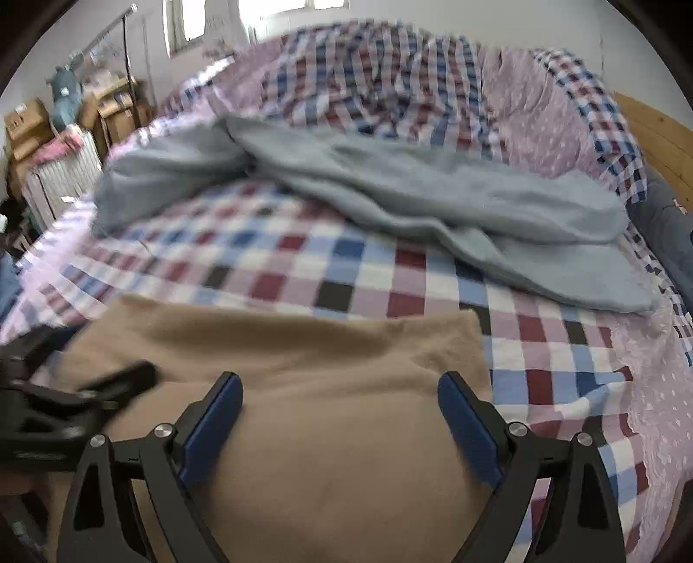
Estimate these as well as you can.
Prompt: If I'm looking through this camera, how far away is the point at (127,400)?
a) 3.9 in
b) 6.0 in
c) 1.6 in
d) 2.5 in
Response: a

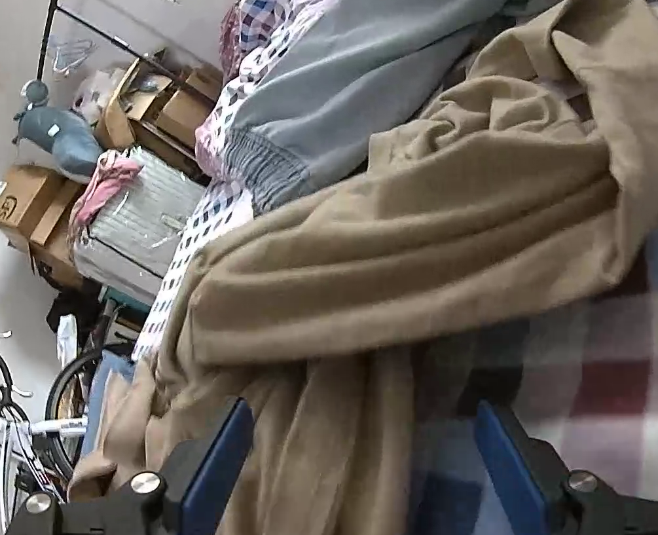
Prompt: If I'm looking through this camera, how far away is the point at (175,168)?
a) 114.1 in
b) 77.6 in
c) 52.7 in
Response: c

